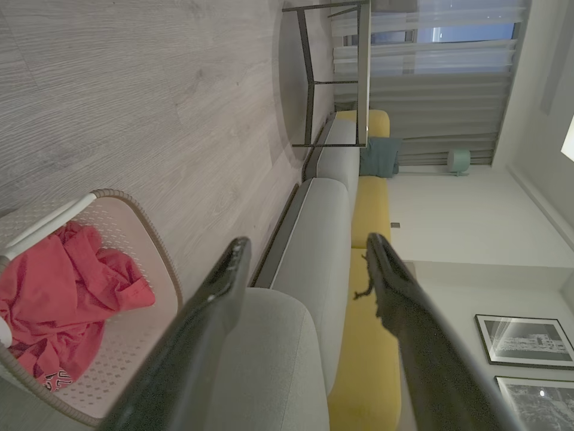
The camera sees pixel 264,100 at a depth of 4.3 feet.
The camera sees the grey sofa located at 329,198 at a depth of 5.5 feet.
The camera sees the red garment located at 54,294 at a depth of 1.3 feet.
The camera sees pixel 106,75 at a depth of 1.8 feet.
